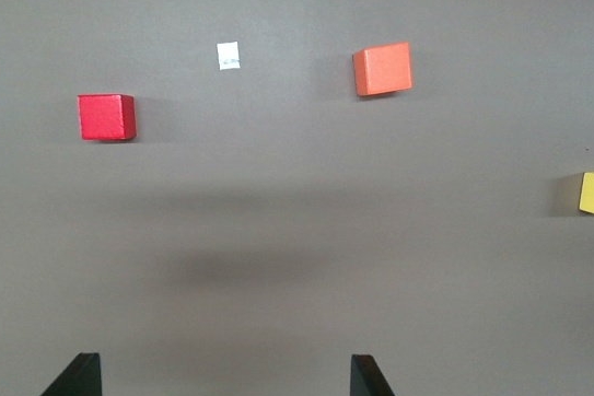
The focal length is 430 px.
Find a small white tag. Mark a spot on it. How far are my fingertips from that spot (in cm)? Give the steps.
Where the fingertips would meet: pixel (227, 364), depth ≈ 16.4 cm
Small white tag: pixel (228, 56), depth ≈ 49.2 cm
Ahead = object depth - fingertip depth = 49.2 - 16.4 = 32.8 cm
Right of the fingertips ≈ -2.0 cm
Down from the fingertips ≈ -23.4 cm
Total distance = √(ahead² + right² + down²) = √(32.8² + (-2.0)² + (-23.4)²) = 40.3 cm
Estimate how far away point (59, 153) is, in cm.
51.5
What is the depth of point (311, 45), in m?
0.492
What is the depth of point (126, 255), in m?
0.547
